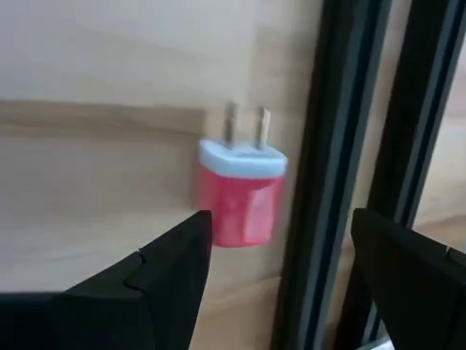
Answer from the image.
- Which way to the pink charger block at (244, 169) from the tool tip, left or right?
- left
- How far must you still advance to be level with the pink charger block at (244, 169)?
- 0.8 cm
